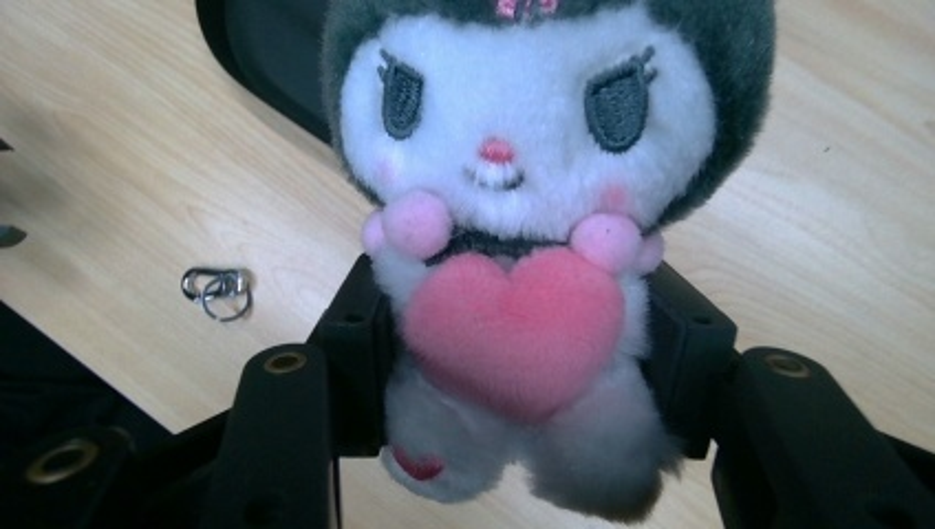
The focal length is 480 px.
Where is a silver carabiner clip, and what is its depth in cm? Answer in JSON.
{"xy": [212, 285], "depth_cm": 32.5}
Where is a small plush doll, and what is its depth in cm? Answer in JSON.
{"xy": [547, 120], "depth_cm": 6.7}
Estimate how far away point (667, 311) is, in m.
0.08
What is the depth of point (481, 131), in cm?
6.8
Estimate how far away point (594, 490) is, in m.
0.07
